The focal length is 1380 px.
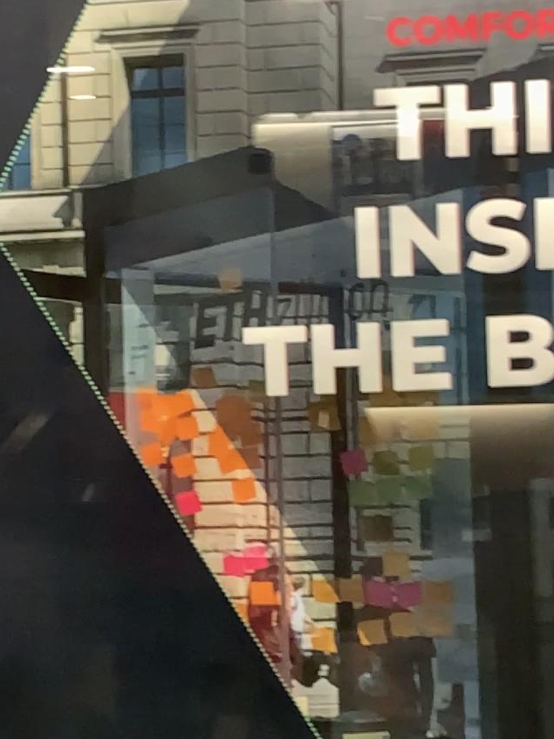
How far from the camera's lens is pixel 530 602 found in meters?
1.02

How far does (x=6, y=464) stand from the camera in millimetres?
1008

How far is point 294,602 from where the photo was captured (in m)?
1.02

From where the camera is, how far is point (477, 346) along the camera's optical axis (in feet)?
3.25

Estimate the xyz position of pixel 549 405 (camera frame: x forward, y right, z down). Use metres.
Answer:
(1.00, 0.19, 0.02)

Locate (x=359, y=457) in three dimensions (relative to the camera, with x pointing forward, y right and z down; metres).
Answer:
(1.00, 0.06, 0.06)

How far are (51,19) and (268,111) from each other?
17cm

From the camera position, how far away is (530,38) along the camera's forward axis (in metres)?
0.96

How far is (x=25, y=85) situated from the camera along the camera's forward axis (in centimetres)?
96

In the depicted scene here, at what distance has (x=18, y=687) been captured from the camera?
1.03 meters

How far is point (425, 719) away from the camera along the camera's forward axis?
1.03 metres

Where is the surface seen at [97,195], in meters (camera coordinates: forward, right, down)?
(0.97, -0.13, -0.12)

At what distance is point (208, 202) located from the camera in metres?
0.97
